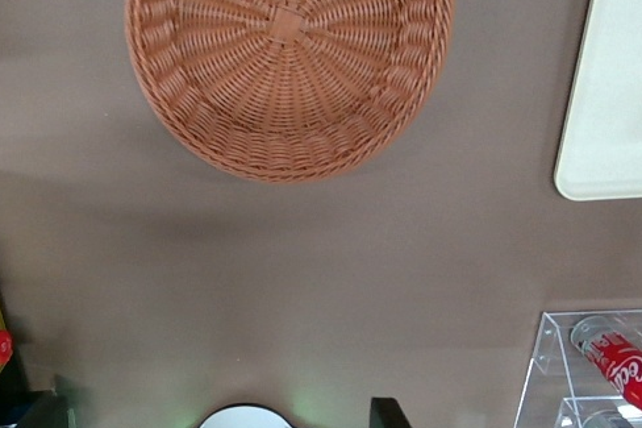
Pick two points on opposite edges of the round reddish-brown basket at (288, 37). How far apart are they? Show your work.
True size ≈ 28.5 cm
Edges: (130, 50), (445, 50)
Size in pixels = 445 - 130 = 315 px
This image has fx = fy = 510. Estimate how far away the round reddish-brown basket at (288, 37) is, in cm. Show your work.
Depth = focal length · true size / size in pixels = 510 · 28.5 / 315 = 46.1 cm
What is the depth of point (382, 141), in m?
0.501
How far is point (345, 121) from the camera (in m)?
0.528
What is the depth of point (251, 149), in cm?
53.0
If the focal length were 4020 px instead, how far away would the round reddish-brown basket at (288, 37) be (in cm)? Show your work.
Depth = focal length · true size / size in pixels = 4020 · 28.5 / 315 = 363.7 cm
